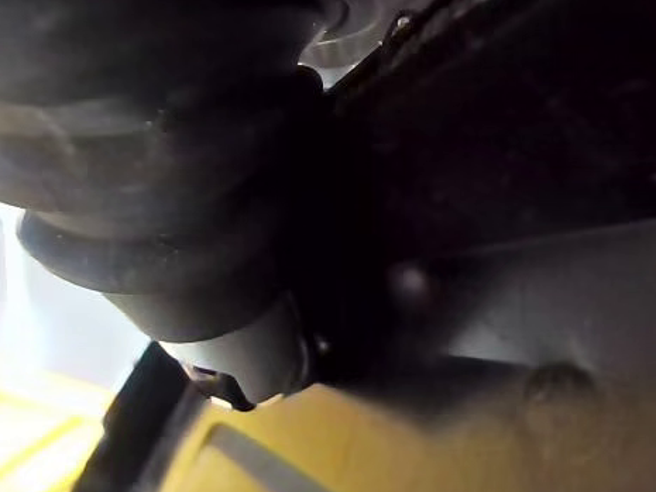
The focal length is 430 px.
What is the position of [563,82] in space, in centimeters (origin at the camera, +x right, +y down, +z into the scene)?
(2.9, -2.0, 5.1)

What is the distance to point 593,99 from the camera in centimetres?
5.0

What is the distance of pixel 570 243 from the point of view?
0.06m

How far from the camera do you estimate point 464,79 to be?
0.190ft

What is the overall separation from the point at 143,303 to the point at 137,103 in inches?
1.16

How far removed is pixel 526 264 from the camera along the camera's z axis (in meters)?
0.07

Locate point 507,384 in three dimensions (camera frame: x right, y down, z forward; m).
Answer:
(0.025, 0.019, 0.060)

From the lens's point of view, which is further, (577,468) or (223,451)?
(223,451)

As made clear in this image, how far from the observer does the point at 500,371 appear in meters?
0.06

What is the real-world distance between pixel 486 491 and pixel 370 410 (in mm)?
26

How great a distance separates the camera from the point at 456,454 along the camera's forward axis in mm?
65

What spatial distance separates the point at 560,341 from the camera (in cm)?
5.6

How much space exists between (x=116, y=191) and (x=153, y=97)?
0.044 feet

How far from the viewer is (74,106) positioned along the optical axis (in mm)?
51

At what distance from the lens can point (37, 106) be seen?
5.0cm

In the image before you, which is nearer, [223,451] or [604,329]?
[604,329]

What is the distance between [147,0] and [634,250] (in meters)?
0.06

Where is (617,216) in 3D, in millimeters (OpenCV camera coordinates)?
(39, -4, 56)
